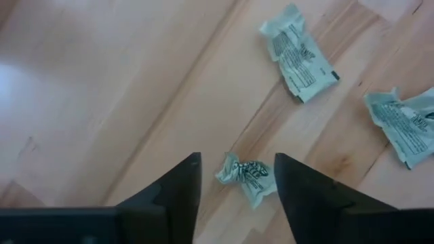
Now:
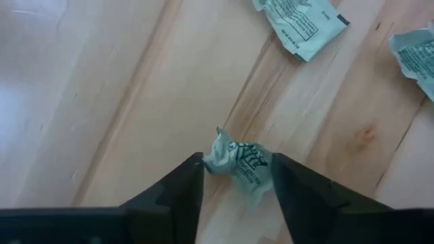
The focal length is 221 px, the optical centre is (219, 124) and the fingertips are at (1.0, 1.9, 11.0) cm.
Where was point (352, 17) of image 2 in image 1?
[343, 75]
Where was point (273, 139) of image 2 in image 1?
[271, 158]
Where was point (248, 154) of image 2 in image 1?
[251, 168]
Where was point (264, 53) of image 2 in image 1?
[273, 92]
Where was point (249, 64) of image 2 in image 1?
[260, 99]
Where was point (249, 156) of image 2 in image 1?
[252, 170]
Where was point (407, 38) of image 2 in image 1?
[377, 97]
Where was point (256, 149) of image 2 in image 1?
[257, 165]
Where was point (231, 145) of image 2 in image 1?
[234, 165]
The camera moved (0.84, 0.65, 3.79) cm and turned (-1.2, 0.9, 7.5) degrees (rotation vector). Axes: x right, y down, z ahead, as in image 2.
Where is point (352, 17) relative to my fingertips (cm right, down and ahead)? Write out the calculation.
Same point in image 1: (343, 75)
Lens distortion: small
Corrected for the turn = (343, 75) rotated by (1.2, -0.9, -7.5) degrees = (331, 55)
Disparity in y = 55 − 17 = 38 px
Pixels from centre = 55 − 124 = -69 px
Depth = (focal length × move down − pixels from centre × move ahead) / disparity = (221 × 0.65 − (-69) × 3.79) / 38 = (143.65 − (-261.51)) / 38 = 405.16 / 38 = 10.7 cm
Right of the camera ≈ 6.6 cm
Down from the camera ≈ -5.2 cm
From the fingertips = (right, down, depth) − fingertips = (6.6, -5.2, 10.7) − (1.0, 1.9, 11.0) = (5.6, -7.1, -0.3) cm
Between the fingers? no
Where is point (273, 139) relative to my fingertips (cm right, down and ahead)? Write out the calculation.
Same point in image 1: (271, 158)
Lens distortion: small
Corrected for the turn = (271, 158) rotated by (1.2, -0.9, -7.5) degrees = (271, 146)
Disparity in y = 146 − 139 = 7 px, too small to triangulate
Depth by eye ≈ 11.3 cm
Right of the camera = (x − centre x) × depth / focal length = (273 − 219) × 11.3 / 221 = 2.8 cm
Down from the camera = (y − centre y) × depth / focal length = (139 − 124) × 11.3 / 221 = 0.8 cm
From the fingertips = (right, down, depth) − fingertips = (2.8, 0.8, 11.3) − (1.0, 1.9, 11.0) = (1.8, -1.1, 0.3) cm
Between the fingers? maybe
